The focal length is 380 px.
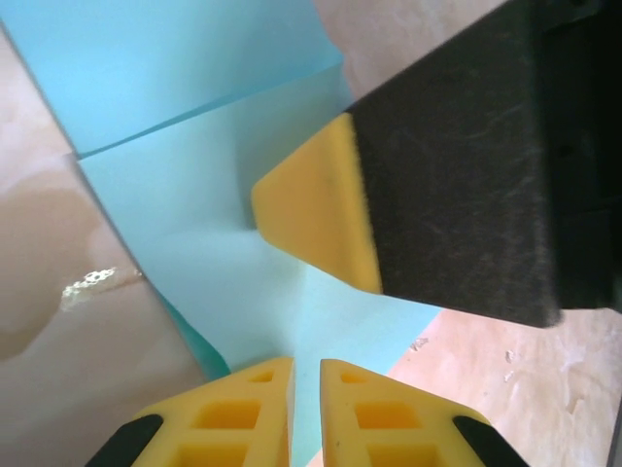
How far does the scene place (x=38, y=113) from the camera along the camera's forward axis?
77 millimetres

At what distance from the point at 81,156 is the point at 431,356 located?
0.452 feet

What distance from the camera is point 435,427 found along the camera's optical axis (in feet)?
0.198

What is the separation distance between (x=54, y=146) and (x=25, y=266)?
0.082 ft

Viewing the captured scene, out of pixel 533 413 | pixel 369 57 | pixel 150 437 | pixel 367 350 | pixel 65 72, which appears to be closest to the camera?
pixel 150 437

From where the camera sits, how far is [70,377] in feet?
0.245

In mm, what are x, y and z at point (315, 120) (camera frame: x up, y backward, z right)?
(39, -128, 4)

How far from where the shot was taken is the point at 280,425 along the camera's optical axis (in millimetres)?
62

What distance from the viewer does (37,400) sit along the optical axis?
0.071m

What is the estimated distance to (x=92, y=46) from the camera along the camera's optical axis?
85 mm

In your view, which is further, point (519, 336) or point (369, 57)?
point (519, 336)

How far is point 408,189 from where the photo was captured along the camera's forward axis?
0.210ft

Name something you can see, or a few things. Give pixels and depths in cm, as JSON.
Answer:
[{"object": "sheet", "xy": [194, 87], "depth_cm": 10.1}]

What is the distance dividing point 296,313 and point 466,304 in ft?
0.188

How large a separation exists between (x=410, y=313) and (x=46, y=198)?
0.403 ft

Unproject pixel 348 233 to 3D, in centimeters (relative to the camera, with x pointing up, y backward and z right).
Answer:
(0.1, -7.2, 0.8)

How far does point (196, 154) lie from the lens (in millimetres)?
99

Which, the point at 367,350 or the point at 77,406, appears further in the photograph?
the point at 367,350
